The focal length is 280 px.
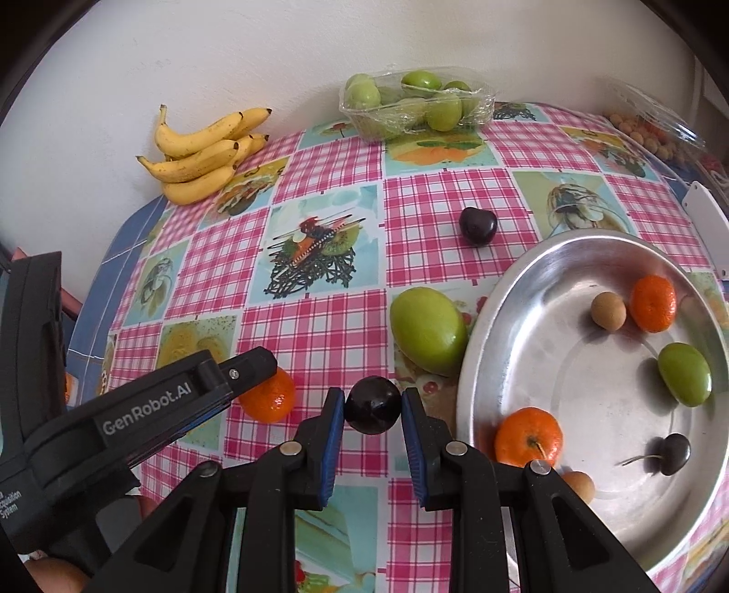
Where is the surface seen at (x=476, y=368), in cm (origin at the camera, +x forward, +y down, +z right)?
(12.6, 2.2, 5.1)

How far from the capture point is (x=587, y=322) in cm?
14.6

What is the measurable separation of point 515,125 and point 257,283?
1.182 feet

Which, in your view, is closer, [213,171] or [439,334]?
[439,334]

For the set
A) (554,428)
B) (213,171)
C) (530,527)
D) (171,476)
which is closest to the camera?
(530,527)

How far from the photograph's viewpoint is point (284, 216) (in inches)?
10.28

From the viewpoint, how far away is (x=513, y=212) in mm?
198

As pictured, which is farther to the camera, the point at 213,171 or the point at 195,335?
the point at 213,171

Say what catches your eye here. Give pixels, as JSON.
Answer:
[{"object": "white wall", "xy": [283, 50]}]

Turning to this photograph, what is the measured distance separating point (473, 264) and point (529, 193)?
10.2 centimetres

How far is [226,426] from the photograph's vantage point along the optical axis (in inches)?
7.09

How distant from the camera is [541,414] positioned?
115 millimetres

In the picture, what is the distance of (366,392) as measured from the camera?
116mm

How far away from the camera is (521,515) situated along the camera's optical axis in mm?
58

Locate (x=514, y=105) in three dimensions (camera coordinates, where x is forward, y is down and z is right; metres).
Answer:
(0.278, -0.317, 0.212)

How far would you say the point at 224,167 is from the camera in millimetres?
322

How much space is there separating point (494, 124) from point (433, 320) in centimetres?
30.6

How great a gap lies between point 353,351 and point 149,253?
38.8 cm
